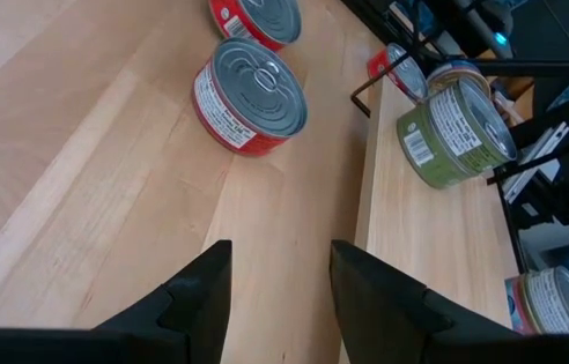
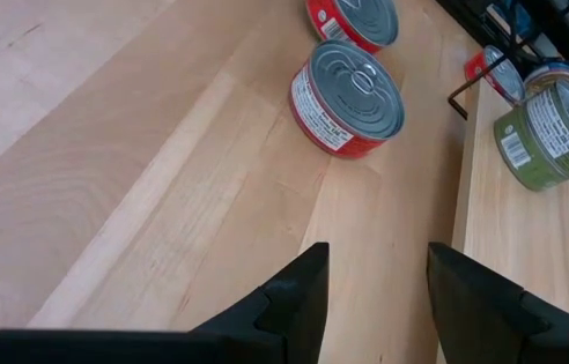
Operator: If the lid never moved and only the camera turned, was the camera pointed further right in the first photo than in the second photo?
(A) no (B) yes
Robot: B
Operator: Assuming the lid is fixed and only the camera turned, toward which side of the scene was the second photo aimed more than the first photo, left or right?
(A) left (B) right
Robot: A
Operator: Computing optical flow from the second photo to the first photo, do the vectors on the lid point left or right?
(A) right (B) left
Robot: B
